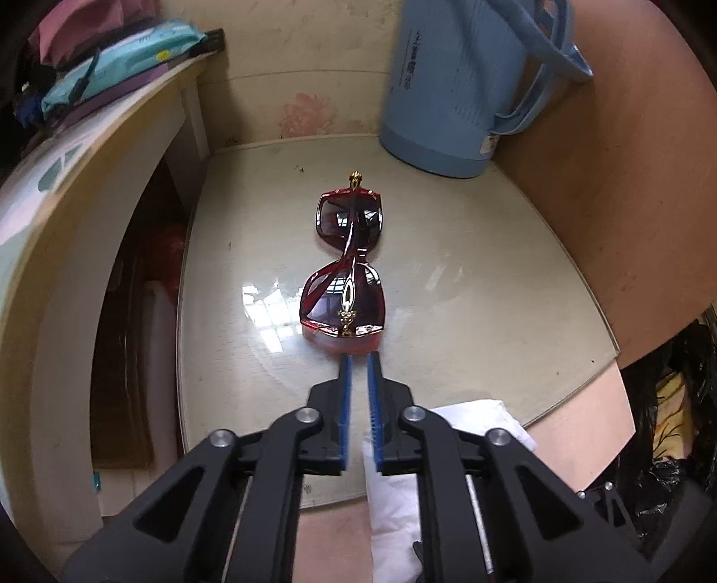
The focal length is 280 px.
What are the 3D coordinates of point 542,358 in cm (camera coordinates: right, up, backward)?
(15.1, -5.4, -18.3)

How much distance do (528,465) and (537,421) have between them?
158 mm

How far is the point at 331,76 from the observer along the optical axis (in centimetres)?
29.3

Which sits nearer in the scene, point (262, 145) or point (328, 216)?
point (328, 216)

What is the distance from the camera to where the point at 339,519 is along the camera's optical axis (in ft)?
0.403

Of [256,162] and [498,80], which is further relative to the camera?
[256,162]

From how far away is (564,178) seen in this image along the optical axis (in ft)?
0.789

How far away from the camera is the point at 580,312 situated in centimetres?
21.5

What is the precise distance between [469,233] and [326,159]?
181 mm

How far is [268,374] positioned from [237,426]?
0.040m

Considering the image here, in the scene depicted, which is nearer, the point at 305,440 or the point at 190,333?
the point at 305,440

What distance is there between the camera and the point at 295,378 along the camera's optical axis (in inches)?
6.53

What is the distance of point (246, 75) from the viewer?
0.259 meters

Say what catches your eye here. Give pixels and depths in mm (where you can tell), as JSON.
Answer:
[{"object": "black bag", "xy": [672, 426]}, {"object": "brown board", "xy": [628, 180]}, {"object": "teal packet", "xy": [121, 63]}, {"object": "blue thermos jug", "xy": [466, 85], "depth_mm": 198}]

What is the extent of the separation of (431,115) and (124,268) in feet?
1.201

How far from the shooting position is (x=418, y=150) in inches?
11.08

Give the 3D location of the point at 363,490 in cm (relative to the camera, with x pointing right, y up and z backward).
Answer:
(0.4, -11.7, -13.2)

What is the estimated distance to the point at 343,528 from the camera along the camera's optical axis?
0.120 m
